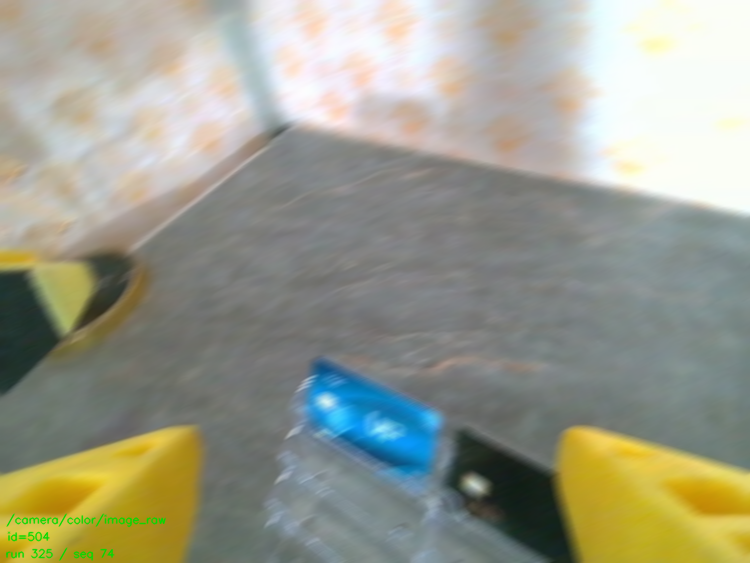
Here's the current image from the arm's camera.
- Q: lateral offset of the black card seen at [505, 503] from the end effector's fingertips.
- Right by 6.1 centimetres.
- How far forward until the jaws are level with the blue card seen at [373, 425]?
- 13.3 centimetres.
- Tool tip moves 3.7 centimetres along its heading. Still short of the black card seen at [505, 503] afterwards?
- Yes.
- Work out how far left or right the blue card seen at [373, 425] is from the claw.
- Left by 0.4 centimetres.
